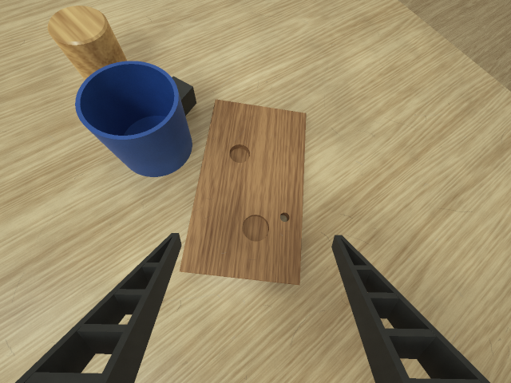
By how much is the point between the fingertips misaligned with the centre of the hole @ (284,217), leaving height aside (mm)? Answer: 39 mm
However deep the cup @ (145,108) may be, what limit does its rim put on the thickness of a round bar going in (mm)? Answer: 57 mm
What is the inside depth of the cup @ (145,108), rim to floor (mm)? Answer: 54 mm
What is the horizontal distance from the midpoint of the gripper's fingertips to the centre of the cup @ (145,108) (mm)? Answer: 121 mm
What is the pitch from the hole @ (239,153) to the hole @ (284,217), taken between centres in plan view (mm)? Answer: 67 mm
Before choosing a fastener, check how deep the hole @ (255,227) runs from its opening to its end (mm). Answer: 5 mm
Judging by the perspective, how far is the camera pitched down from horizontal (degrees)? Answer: 70°
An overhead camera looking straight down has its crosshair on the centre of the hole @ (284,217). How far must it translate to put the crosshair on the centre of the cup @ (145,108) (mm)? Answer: 127 mm
